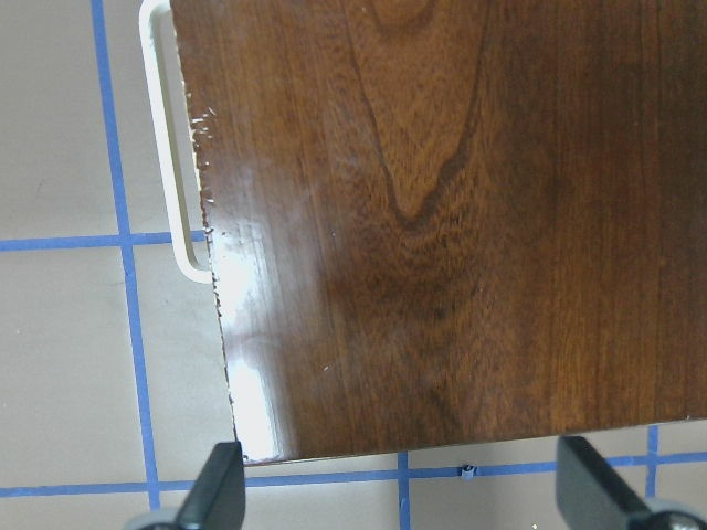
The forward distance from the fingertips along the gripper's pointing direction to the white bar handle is 16 centimeters.
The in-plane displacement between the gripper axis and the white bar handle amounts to 12 centimeters left and 5 centimeters up.
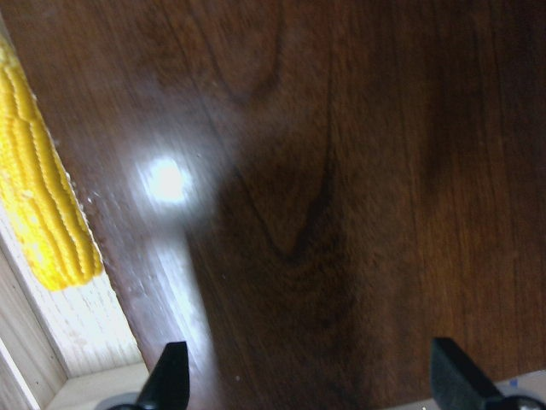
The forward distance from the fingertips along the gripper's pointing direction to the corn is 11 centimeters.
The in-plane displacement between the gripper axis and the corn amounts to 17 centimeters left and 4 centimeters up.
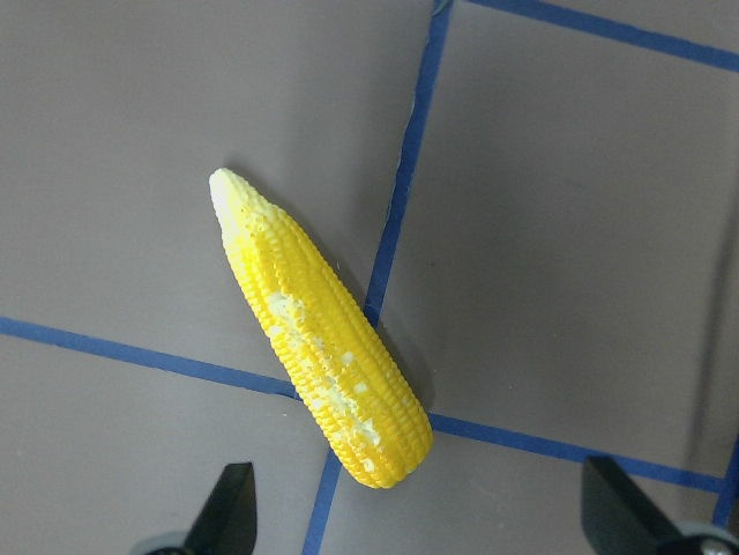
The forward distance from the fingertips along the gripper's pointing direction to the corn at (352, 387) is 11 centimeters.
